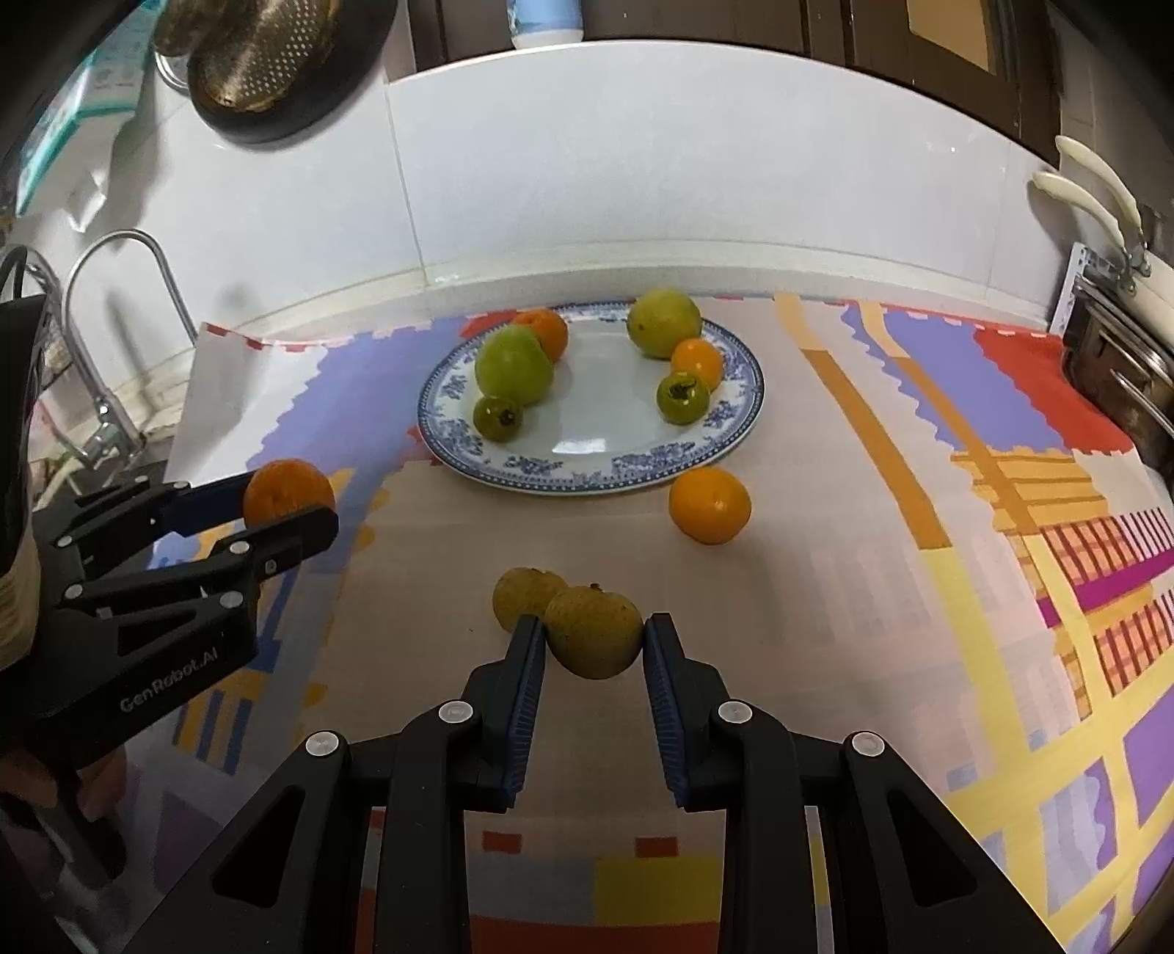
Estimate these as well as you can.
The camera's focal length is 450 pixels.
Putting the green apple at (515, 369) into the spot the larger orange at (706, 498) currently occupies means moving it which way in the image, left or right? -> right
Suppose the frame gets spun around a half turn. Would the green apple at (515, 369) then be to the right or left of the larger orange at (706, 498)? -> right
